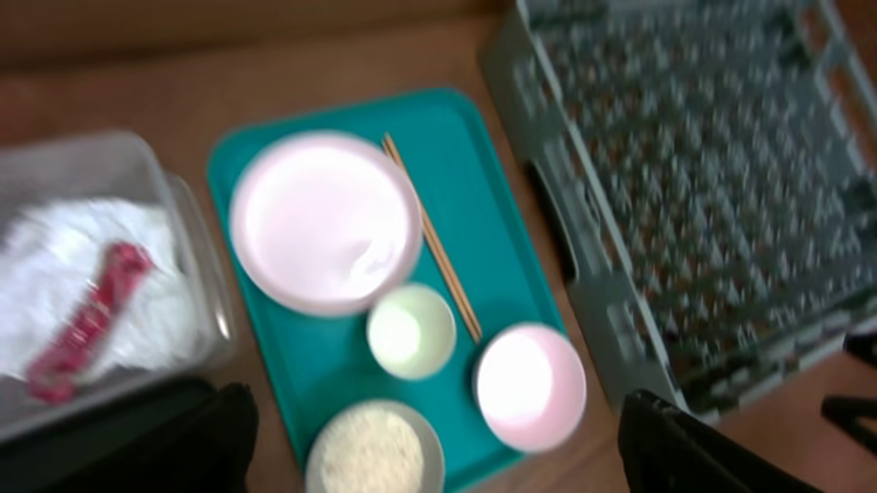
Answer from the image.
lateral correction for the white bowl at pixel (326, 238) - left
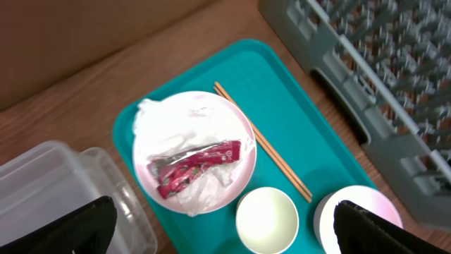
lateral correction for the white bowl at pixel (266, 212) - right
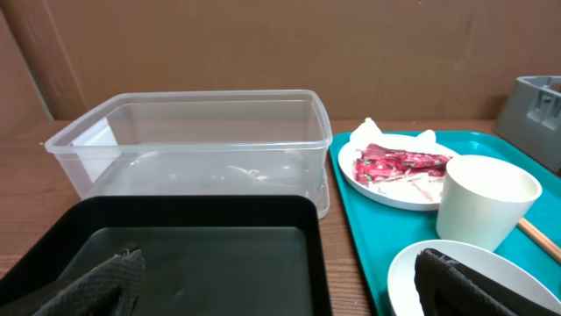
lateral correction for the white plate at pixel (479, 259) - right
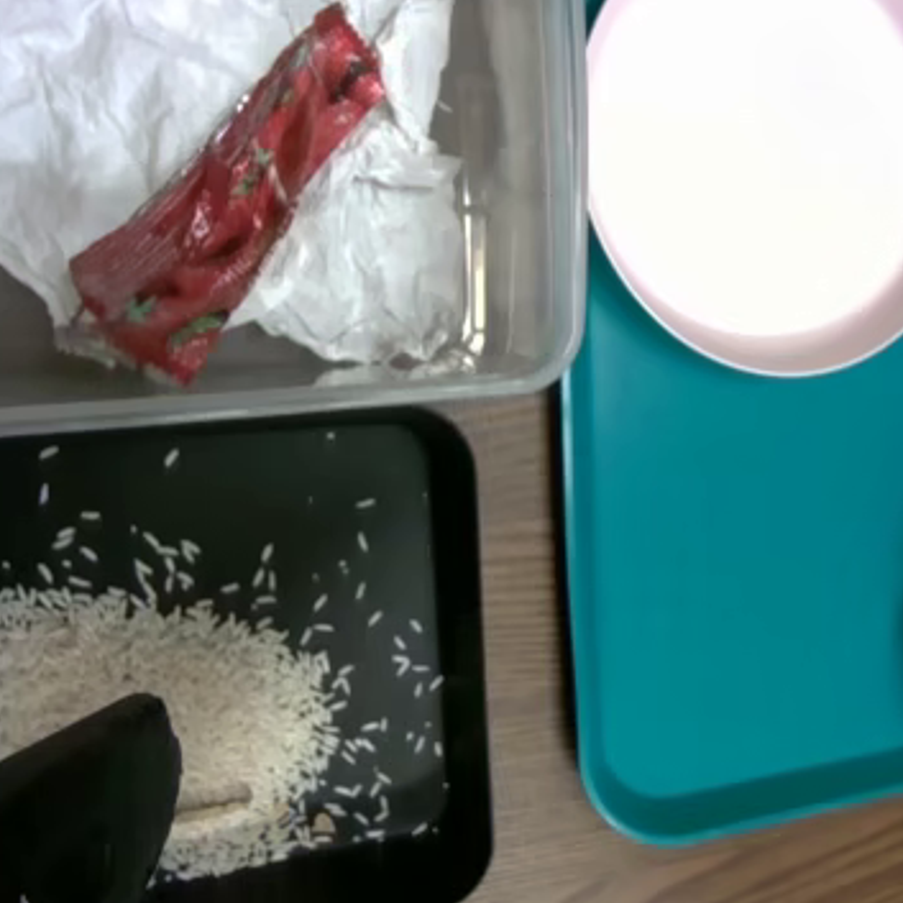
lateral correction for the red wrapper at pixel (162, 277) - left
